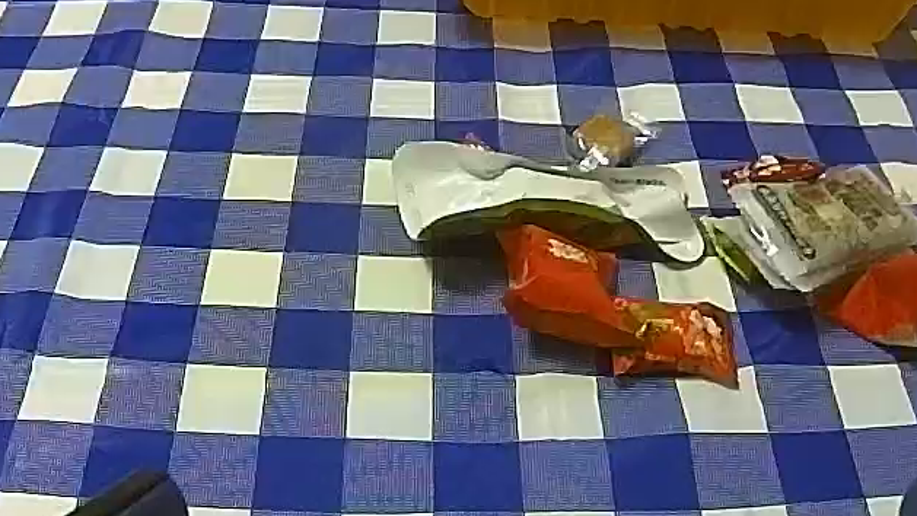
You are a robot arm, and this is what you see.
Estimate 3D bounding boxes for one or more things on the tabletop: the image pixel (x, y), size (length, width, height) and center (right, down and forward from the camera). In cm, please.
- red snack packet: [560, 286], [4.7, 4.2, 2.9], [3.5, 1.0, 37.3] cm
- white snack wrapper: [438, 185], [11.3, 3.9, 2.7], [3.4, -2.1, 40.5] cm

